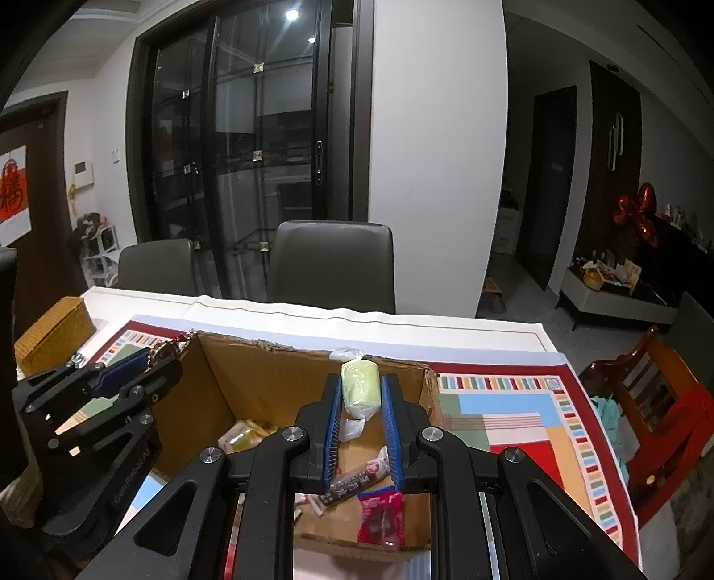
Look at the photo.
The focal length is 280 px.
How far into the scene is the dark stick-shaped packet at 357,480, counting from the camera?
23.6 centimeters

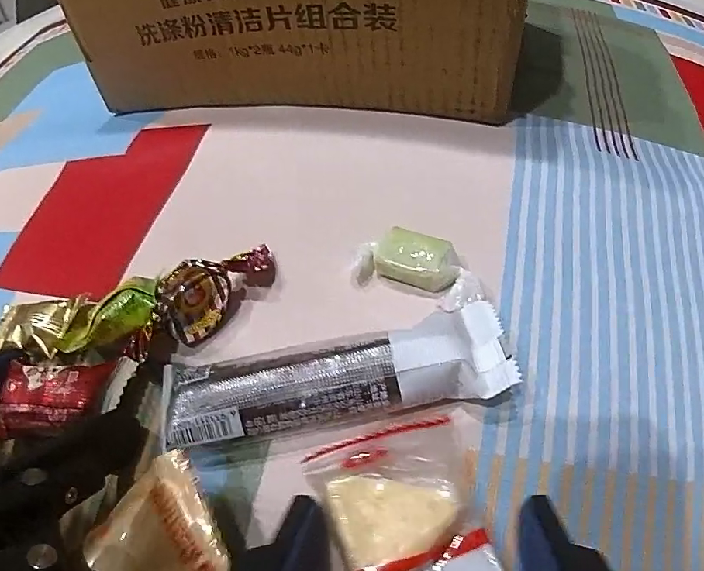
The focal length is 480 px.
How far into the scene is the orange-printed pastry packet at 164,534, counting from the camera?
9.4 centimeters

